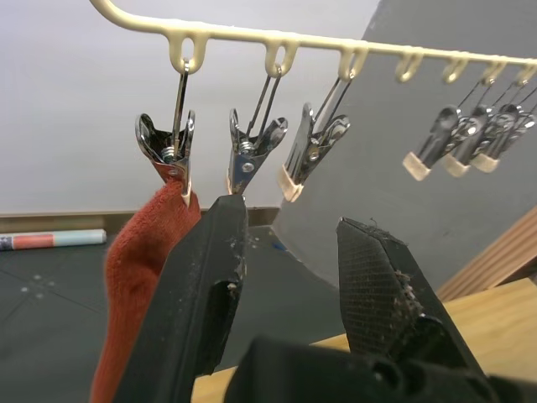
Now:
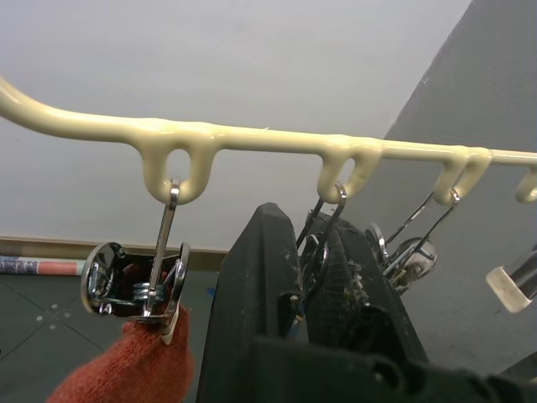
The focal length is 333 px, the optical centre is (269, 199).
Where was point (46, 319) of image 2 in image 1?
[31, 289]
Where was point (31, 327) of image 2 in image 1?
[18, 298]
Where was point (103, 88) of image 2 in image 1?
[55, 53]
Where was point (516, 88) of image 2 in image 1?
[449, 29]
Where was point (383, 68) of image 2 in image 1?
[330, 17]
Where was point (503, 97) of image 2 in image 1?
[438, 39]
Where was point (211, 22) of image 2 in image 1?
out of view
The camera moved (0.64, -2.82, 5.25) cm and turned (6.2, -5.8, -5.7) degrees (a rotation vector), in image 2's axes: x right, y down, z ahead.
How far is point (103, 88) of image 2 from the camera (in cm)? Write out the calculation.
Same point in image 1: (55, 53)
Lens distortion: small
Corrected for the turn = (55, 53) rotated by (-6.2, 5.8, 5.7) degrees = (119, 84)
Shift in x = 119 − 103 = 16 px
Pixels from centre = 119 − 269 = -150 px
Depth = (focal length × move right − pixels from centre × move ahead) / shift = (333 × 0.64 − (-150) × 5.25) / 16 = (213.12 − (-787.5)) / 16 = 1000.62 / 16 = 62.5 cm
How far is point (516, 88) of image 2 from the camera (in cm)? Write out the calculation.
Same point in image 1: (449, 29)
Lens distortion: small
Corrected for the turn = (449, 29) rotated by (-6.2, 5.8, 5.7) degrees = (500, 83)
Shift in x = 500 − 516 = -16 px
Pixels from centre = 500 − 269 = 231 px
Depth = (focal length × move right − pixels from centre × move ahead) / shift = (333 × 0.64 − 231 × 5.25) / (-16) = (213.12 − 1212.75) / (-16) = -999.63 / (-16) = 62.5 cm
